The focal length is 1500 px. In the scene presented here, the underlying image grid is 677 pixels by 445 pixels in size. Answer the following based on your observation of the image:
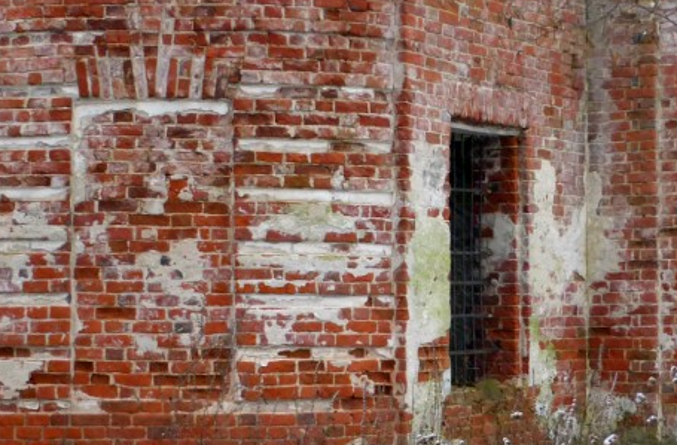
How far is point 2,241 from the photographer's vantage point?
26.0ft

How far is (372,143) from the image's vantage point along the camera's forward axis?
319 inches

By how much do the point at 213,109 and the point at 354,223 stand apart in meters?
0.96

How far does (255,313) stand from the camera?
25.8 ft

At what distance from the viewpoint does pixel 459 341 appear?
373 inches

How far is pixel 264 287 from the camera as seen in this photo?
788cm

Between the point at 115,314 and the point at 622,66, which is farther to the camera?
the point at 622,66

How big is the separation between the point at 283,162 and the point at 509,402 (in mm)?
2272

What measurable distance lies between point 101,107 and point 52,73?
31cm

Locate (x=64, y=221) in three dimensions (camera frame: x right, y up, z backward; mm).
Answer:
(-1401, 11, -7867)

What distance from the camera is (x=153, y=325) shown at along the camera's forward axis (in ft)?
25.6

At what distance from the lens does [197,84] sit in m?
7.86

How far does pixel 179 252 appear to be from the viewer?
25.7 ft

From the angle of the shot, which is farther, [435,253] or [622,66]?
[622,66]

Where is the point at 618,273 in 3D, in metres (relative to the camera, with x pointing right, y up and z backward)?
(1.88, -0.34, -10.03)

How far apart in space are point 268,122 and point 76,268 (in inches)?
48.5

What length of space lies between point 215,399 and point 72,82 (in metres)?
1.79

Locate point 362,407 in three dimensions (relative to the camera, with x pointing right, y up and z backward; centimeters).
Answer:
(13, -97, -799)

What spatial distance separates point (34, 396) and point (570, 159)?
3.95 meters

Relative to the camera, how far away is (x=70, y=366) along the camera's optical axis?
7.82 m

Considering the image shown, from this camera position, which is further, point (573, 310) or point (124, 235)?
point (573, 310)
